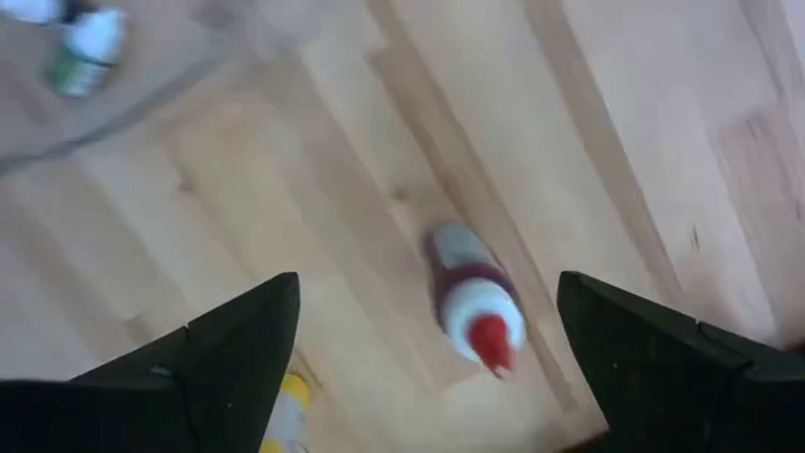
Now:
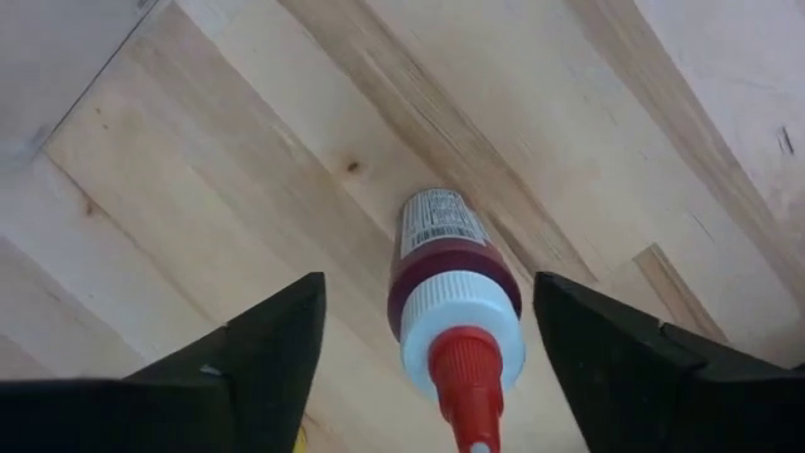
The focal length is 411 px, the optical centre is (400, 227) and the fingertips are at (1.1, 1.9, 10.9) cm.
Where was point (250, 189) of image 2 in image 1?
[318, 196]
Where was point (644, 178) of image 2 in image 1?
[601, 243]
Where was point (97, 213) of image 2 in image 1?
[189, 191]
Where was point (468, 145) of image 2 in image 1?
[486, 199]
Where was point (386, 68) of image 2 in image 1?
[440, 134]
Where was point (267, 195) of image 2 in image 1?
[331, 202]
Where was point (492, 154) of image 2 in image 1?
[502, 208]
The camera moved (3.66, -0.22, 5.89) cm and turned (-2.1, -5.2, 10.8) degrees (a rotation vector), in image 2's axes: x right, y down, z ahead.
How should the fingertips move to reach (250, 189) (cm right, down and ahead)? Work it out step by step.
Same point in image 1: (318, 196)
Lens distortion: small
With the camera's turn undone = (318, 196) rotated by (2.1, 5.2, -10.8) degrees = (350, 194)
Parallax in x = 350 - 250 = 100 px
Pixels from centre = 350 - 400 = -50 px
Depth = (focal length × move right - pixels from centre × move ahead) / parallax = (411 × 3.66 - (-50) × 5.89) / 100 = (1504.26 - (-294.5)) / 100 = 1798.76 / 100 = 18.0 cm
Right of the camera = (x - centre x) × depth / focal length = (250 - 400) × 18.0 / 411 = -6.6 cm
Down from the camera = (y - centre y) × depth / focal length = (189 - 227) × 18.0 / 411 = -1.7 cm
Offset = (right, down, depth) - fingertips = (-6.6, -1.7, 18.0) - (1.1, 1.9, 10.9) = (-7.7, -3.6, 7.1) cm
Is that point where the fingertips would close? no
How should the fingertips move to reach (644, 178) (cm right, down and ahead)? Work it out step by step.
Same point in image 1: (601, 243)
Lens distortion: small
With the camera's turn undone = (601, 243) rotated by (2.1, 5.2, -10.8) degrees = (647, 185)
Parallax in y = 185 - 178 = 7 px, too small to triangulate
Depth by eye ≈ 16.9 cm
Right of the camera ≈ 10.2 cm
Down from the camera ≈ -2.0 cm
Offset = (right, down, depth) - fingertips = (10.2, -2.0, 16.9) - (1.1, 1.9, 10.9) = (9.1, -3.9, 6.0) cm
Is that point where the fingertips would close? no
